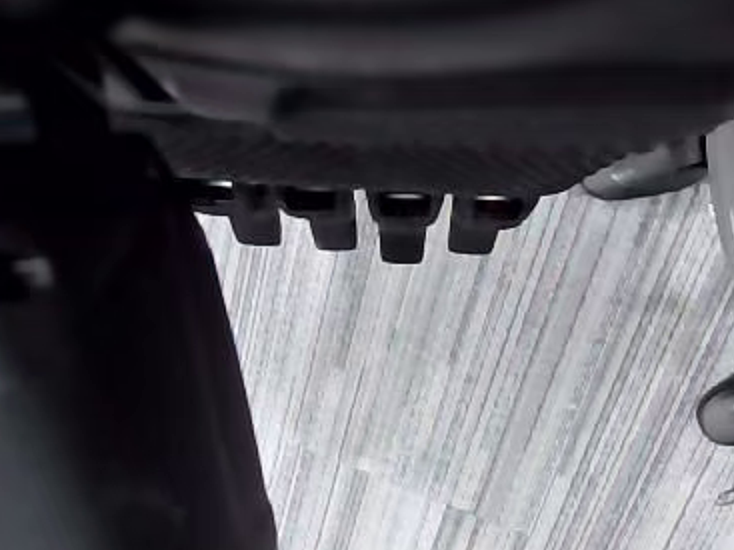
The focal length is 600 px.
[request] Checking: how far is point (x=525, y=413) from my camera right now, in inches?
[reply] around 26.8 in
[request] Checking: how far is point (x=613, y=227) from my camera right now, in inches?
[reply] around 23.2 in
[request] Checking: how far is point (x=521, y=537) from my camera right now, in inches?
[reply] around 28.5 in
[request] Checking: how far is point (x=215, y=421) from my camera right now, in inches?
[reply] around 2.8 in
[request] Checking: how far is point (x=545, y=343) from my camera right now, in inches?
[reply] around 25.5 in
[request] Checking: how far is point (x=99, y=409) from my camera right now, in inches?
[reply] around 2.3 in
